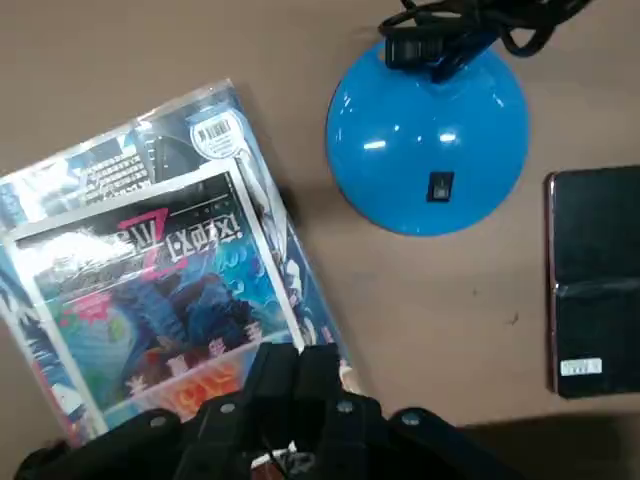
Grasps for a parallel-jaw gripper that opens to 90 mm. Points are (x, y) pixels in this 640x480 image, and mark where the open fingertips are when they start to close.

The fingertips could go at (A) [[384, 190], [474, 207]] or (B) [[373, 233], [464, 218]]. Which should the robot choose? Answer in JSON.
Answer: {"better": "A", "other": "misses"}

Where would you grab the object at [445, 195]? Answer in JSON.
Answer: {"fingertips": [[404, 187], [457, 189]]}

